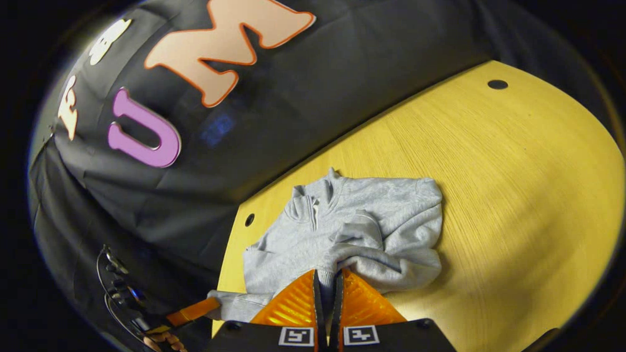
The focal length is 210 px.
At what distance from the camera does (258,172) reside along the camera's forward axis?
24.66 inches

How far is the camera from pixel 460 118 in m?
0.34

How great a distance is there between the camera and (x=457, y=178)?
272 mm

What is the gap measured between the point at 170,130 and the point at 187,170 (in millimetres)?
167

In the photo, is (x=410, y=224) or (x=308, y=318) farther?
(x=410, y=224)

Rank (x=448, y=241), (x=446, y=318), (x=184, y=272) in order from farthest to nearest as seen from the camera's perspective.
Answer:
(x=184, y=272) > (x=448, y=241) > (x=446, y=318)

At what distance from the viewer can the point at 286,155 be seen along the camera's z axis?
0.59 metres

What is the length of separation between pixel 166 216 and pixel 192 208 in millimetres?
125

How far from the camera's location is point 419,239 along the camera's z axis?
0.757 feet

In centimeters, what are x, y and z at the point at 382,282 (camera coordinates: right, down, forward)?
(5.7, 10.1, 13.9)

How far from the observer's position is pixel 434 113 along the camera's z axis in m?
0.41

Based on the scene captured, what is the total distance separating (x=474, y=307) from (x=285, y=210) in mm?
472

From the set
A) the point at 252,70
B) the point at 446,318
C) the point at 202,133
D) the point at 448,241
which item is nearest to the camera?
the point at 446,318

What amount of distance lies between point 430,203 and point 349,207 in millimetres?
171

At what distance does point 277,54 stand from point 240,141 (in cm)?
27.5

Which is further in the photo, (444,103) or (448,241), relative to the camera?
(444,103)

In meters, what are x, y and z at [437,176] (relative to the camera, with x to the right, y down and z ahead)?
(0.218, -0.003, 0.304)

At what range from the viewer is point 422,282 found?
163 mm

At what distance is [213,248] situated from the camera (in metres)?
0.75

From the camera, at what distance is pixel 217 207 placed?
27.41 inches

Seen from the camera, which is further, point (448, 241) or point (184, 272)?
point (184, 272)

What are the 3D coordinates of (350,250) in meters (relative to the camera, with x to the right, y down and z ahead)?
(0.029, 0.068, 0.149)

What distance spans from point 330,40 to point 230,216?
74.1 centimetres
